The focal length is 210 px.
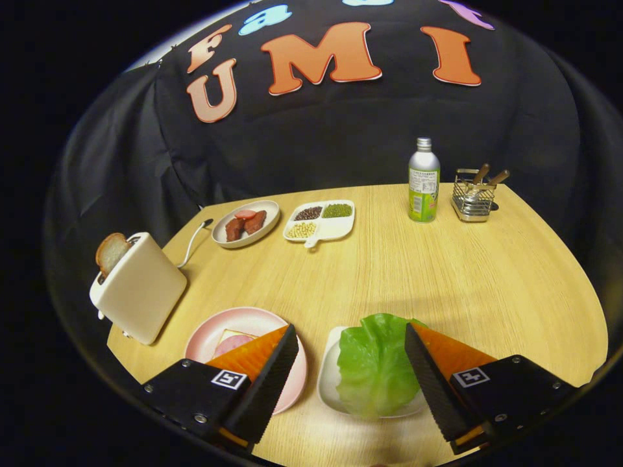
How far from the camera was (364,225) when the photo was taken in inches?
17.55

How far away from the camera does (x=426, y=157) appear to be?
316mm

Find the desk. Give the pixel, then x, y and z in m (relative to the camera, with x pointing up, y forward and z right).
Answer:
[463, 272], at (-0.070, 0.270, 0.238)

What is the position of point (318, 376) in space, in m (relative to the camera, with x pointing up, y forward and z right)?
(-0.189, 0.195, -0.001)

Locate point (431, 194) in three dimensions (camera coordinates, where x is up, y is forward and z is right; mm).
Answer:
(88, 349, 222)

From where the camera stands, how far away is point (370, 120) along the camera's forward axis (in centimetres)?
55.4

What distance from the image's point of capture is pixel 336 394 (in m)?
0.17

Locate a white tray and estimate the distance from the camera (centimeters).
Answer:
(327, 383), 18.5 centimeters

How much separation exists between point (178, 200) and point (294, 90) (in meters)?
0.88

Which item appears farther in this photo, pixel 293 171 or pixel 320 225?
pixel 293 171

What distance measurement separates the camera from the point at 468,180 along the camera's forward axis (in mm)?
345

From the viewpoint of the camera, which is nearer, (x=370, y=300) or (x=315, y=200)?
(x=370, y=300)

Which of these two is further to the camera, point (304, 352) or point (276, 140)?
point (276, 140)

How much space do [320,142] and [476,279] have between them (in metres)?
0.64

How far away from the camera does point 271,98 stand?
1.957 ft

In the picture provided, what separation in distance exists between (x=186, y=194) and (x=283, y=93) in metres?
0.82

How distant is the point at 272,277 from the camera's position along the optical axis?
0.39 metres

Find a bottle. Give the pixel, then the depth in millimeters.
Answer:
(424, 182), 339 millimeters

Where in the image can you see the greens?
(376, 366)

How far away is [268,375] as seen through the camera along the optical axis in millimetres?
80

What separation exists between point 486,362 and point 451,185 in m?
0.61

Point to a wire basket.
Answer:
[473,194]

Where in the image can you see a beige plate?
(246, 224)
